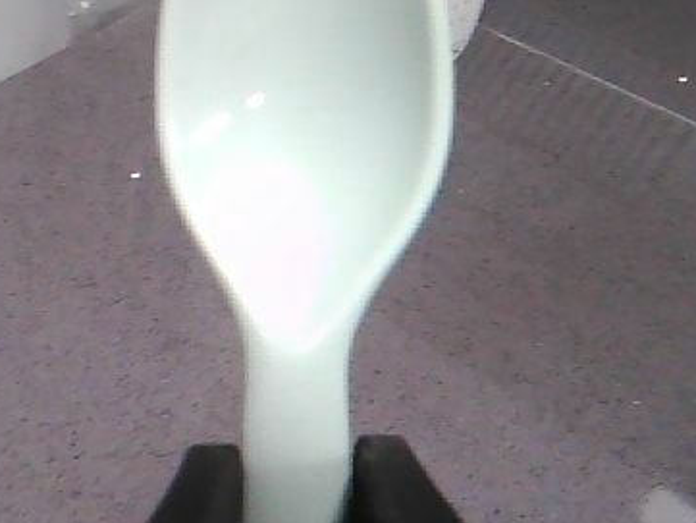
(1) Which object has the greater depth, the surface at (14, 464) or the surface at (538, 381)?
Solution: surface at (538, 381)
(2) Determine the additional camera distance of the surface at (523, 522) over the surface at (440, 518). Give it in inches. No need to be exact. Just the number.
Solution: 19
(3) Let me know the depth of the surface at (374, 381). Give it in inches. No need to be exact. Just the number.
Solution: 25
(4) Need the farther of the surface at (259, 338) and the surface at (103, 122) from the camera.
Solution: surface at (103, 122)
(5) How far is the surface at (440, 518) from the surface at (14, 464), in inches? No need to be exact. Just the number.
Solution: 20
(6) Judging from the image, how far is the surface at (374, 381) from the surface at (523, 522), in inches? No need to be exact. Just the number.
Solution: 5
